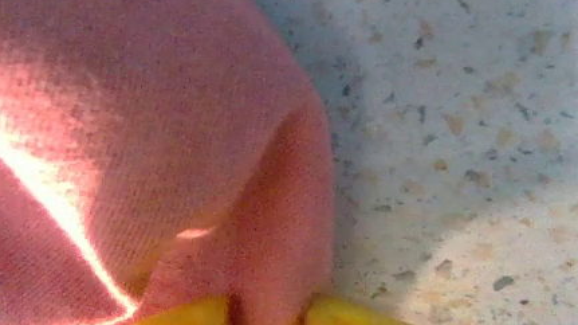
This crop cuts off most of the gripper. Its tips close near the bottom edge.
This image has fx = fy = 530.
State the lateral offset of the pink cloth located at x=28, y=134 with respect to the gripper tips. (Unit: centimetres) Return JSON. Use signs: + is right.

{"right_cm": -3.3}

